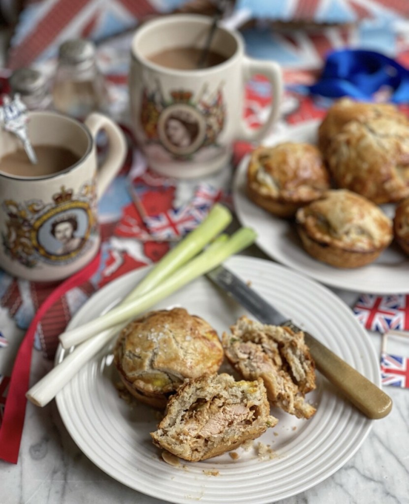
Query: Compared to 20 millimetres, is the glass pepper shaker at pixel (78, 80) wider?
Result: Yep.
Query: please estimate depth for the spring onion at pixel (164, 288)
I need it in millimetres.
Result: 629
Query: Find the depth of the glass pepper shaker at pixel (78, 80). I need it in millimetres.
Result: 774
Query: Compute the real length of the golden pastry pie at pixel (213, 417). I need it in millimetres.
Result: 72
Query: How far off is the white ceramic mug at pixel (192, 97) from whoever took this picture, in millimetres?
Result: 710
